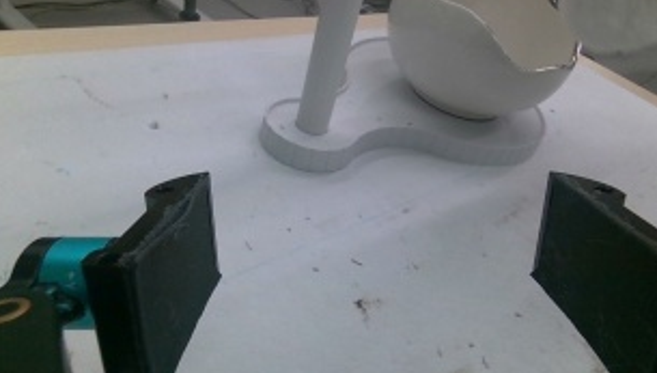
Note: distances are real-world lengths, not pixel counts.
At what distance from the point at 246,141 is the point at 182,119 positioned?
0.041 metres

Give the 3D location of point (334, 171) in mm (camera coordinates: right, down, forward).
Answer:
(4, -9, 278)

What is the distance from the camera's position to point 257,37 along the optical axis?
15.76 inches

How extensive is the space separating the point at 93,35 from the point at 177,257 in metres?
0.312

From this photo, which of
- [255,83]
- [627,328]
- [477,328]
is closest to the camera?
[627,328]

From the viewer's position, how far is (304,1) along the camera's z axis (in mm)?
2395

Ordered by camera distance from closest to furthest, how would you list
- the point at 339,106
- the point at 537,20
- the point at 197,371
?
1. the point at 197,371
2. the point at 339,106
3. the point at 537,20

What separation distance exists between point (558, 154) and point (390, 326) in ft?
0.807

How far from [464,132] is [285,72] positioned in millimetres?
141

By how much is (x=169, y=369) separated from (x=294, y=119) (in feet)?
0.726

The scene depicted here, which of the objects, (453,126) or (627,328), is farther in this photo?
(453,126)

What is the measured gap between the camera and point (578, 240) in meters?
0.090

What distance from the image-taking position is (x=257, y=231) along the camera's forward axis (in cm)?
22.5

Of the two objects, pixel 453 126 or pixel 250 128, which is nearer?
pixel 250 128

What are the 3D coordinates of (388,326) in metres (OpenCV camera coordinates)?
(0.026, 0.061, 0.200)

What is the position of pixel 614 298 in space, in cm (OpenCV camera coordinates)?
(5.0, 2.0, 8.0)

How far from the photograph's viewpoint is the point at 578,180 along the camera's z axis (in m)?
0.096

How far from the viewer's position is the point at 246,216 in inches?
9.09

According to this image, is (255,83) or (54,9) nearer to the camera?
(255,83)

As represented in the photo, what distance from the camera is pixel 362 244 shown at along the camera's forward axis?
0.236m

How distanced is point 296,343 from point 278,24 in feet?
1.097

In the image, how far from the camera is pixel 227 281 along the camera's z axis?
199 mm

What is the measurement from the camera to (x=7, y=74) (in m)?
0.273
